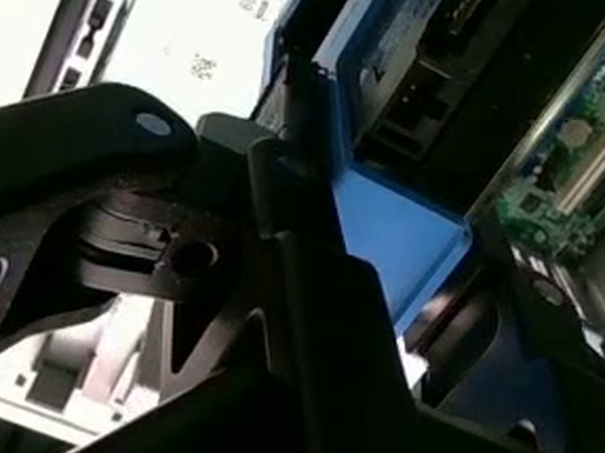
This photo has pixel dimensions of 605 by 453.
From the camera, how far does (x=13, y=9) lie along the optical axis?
0.499 m

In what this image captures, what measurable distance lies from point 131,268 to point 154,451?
4.0cm

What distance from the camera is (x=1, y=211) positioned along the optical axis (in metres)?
0.083

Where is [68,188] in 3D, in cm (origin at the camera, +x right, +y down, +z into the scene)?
(-2.5, -0.4, 9.1)

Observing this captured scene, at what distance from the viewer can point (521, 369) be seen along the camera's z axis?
10.6cm

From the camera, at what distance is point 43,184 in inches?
3.47

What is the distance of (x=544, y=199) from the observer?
53.7 centimetres

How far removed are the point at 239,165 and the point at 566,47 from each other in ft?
0.164

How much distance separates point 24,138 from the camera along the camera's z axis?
0.092 m

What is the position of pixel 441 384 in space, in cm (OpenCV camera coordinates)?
(2.1, 2.4, 12.7)

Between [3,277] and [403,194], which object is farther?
[403,194]

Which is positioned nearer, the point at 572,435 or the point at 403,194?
the point at 572,435

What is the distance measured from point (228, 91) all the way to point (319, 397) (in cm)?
29.2

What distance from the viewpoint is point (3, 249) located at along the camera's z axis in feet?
0.286

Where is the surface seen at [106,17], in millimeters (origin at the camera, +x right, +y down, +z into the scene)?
(-78, -83, 332)

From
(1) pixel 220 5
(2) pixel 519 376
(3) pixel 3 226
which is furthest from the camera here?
(1) pixel 220 5

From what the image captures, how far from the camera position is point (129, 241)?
10.6 centimetres

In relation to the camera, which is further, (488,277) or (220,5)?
(220,5)

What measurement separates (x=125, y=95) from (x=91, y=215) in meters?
0.016

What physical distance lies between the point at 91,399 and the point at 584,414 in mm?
610

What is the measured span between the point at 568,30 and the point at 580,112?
1.354ft

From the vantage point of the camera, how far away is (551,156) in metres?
0.522

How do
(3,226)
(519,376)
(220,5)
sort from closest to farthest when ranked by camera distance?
1. (3,226)
2. (519,376)
3. (220,5)
